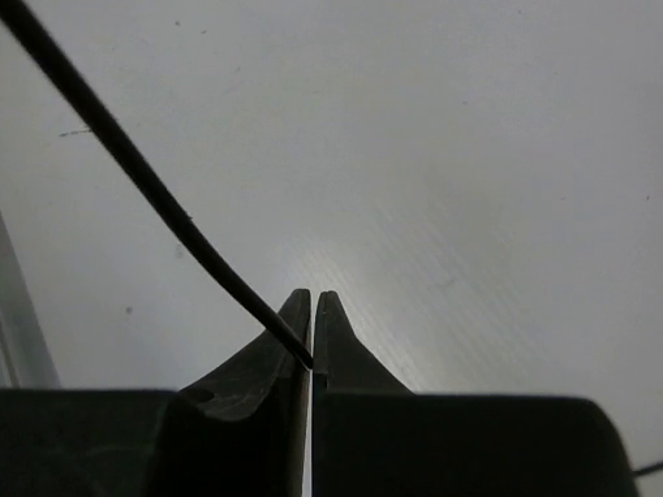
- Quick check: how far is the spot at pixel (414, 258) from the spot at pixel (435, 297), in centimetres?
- 2.3 centimetres
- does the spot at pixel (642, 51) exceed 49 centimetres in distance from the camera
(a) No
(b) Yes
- a
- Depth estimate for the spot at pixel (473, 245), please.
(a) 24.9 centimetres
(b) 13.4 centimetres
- a
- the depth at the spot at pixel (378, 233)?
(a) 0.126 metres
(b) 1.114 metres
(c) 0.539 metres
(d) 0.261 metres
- d
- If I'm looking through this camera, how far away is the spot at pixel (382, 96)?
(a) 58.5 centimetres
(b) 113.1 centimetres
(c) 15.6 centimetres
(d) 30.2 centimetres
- d
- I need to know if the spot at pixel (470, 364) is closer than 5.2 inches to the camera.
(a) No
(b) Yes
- a
